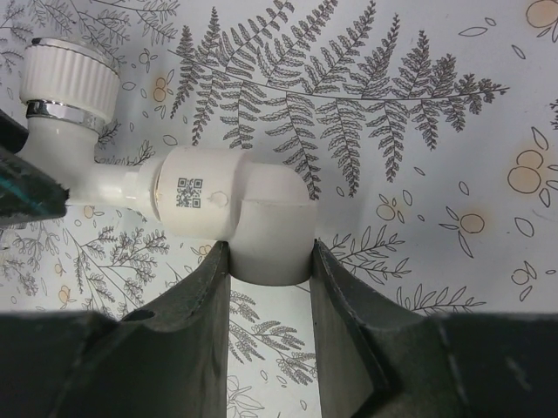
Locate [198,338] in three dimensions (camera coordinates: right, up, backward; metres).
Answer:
(-0.016, -0.026, -0.069)

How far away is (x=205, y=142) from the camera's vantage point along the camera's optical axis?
0.183m

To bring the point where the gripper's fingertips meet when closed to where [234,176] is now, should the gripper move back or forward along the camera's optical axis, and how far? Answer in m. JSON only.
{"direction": "back", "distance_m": 0.029}

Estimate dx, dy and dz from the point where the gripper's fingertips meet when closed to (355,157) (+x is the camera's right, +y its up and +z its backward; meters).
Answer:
(0.037, 0.041, -0.003)

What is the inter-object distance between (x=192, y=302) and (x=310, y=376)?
111 mm

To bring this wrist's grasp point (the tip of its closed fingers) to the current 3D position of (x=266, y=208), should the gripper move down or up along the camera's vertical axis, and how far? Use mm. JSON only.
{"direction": "up", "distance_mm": 18}

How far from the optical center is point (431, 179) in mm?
141

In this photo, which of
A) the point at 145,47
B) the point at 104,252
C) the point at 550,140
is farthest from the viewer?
the point at 104,252

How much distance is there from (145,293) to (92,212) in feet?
0.212

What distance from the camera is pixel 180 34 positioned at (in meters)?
0.184

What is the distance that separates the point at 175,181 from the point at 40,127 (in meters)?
0.069

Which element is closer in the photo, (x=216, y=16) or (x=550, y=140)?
(x=550, y=140)

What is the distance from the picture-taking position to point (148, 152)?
19.9 cm

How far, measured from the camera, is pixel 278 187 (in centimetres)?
12.3

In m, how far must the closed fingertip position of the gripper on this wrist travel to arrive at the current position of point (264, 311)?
0.045

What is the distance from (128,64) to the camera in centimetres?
20.0

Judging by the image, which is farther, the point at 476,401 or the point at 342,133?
the point at 342,133

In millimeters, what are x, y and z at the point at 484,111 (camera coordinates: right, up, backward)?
(80, 38, -131)

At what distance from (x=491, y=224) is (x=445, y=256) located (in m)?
0.021

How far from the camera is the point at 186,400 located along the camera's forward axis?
0.068 meters

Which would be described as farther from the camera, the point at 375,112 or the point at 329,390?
the point at 375,112

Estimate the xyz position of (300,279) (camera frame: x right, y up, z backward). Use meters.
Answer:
(0.009, -0.027, -0.133)

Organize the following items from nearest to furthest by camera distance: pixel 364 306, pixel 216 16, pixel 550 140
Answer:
pixel 364 306 → pixel 550 140 → pixel 216 16

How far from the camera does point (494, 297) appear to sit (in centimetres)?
13.5

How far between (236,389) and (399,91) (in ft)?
0.568

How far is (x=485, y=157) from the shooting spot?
132 millimetres

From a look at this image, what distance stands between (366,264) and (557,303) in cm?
7.1
